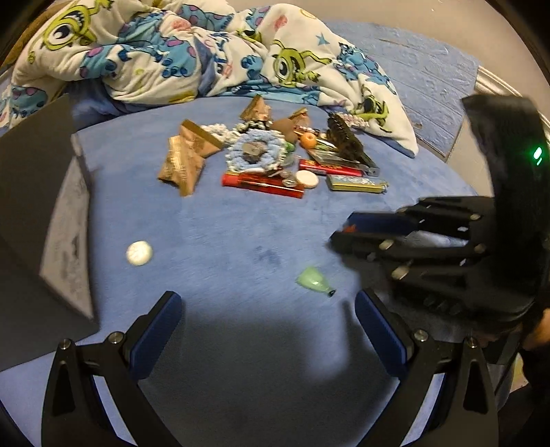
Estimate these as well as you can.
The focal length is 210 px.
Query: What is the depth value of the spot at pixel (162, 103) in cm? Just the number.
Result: 40.1
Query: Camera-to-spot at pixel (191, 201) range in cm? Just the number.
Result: 18.1
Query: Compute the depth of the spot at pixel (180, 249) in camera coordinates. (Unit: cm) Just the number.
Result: 14.5
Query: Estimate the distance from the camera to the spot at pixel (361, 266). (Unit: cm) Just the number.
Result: 15.2
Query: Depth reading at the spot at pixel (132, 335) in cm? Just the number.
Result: 6.5
